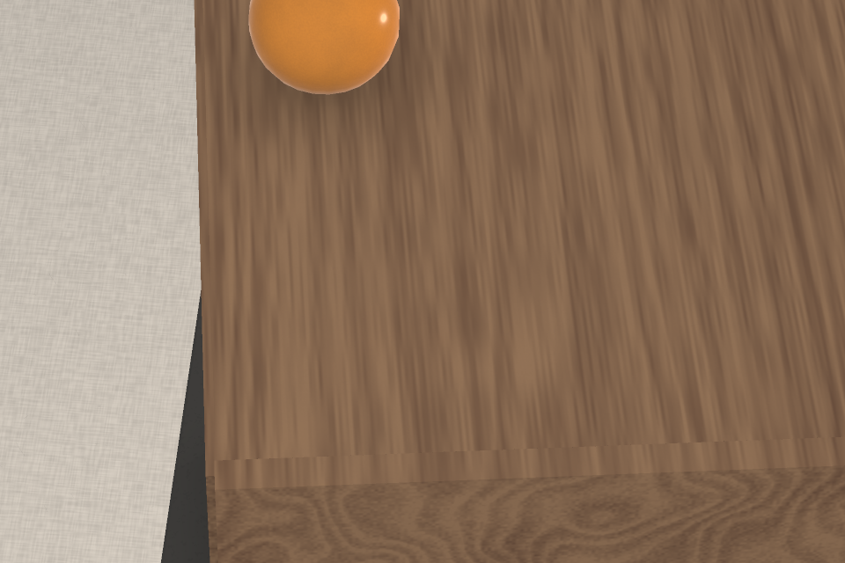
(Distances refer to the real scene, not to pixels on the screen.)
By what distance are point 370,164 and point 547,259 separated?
91 mm

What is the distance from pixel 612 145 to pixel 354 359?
16.3 centimetres

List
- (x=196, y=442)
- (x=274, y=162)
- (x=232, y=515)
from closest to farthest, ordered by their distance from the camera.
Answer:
(x=232, y=515), (x=274, y=162), (x=196, y=442)

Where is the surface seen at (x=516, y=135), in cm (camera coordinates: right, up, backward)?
(4.1, 6.4, -117.9)

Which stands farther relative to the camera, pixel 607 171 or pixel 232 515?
pixel 607 171

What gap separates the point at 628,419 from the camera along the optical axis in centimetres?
108.7

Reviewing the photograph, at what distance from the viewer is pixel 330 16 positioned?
1.144 metres

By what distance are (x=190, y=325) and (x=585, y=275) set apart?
173.9 cm

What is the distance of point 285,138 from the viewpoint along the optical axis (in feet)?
3.849

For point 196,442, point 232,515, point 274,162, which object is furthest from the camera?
point 196,442

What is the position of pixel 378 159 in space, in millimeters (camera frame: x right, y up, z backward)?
(-19, 53, -1168)

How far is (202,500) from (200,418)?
6.8 cm

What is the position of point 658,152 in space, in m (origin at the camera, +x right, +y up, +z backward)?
(0.103, 0.056, -1.176)

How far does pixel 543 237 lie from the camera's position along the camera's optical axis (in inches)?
45.04

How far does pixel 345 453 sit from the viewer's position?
107.2cm

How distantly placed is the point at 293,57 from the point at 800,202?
0.746ft

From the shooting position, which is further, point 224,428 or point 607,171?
point 607,171

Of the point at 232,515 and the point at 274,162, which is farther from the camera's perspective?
the point at 274,162

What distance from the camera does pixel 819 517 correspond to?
3.629 ft

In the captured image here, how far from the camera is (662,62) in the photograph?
3.966ft

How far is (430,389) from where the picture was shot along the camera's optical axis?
109.3 centimetres

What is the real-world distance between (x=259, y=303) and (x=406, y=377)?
0.071 metres

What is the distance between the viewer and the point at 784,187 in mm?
1166
